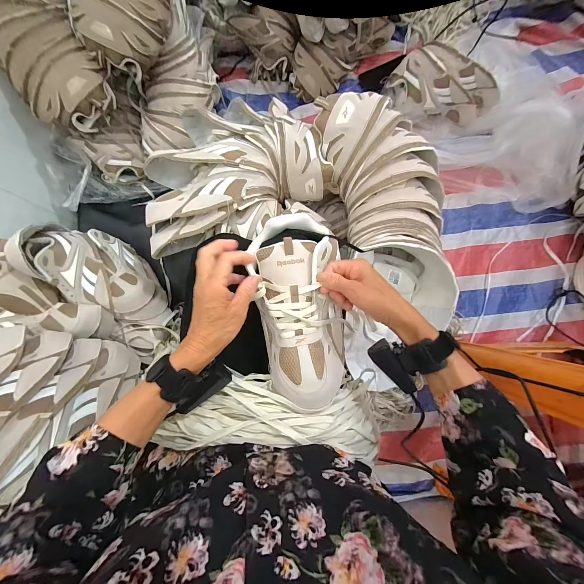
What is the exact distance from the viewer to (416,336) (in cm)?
29.8

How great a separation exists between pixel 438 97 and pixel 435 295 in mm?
559

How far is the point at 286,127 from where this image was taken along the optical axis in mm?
457

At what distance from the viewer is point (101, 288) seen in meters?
0.534

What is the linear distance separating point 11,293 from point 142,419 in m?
0.407

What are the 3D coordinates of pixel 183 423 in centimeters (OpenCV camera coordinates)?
(-13.8, 16.8, 33.3)

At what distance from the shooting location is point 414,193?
45.2 centimetres

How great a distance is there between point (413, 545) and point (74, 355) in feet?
1.776

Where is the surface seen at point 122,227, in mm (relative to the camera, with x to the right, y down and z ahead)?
(-504, -191, 772)

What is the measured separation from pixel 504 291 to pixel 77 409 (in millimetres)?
951

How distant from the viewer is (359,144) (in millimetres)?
444

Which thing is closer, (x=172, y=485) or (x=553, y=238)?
(x=172, y=485)

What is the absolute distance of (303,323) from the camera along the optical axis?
350 millimetres

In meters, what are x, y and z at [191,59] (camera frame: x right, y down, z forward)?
(-0.234, -0.542, 0.606)

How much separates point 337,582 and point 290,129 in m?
0.556

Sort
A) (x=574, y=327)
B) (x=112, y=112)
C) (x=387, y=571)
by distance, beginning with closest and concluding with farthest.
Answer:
(x=387, y=571)
(x=112, y=112)
(x=574, y=327)

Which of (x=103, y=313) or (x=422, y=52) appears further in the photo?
(x=422, y=52)

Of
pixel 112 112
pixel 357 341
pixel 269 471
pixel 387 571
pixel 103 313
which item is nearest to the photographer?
pixel 387 571

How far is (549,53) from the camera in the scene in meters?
0.744

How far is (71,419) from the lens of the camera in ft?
1.232

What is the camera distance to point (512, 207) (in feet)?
2.265

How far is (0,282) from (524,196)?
1.168 m

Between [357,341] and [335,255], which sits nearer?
[335,255]
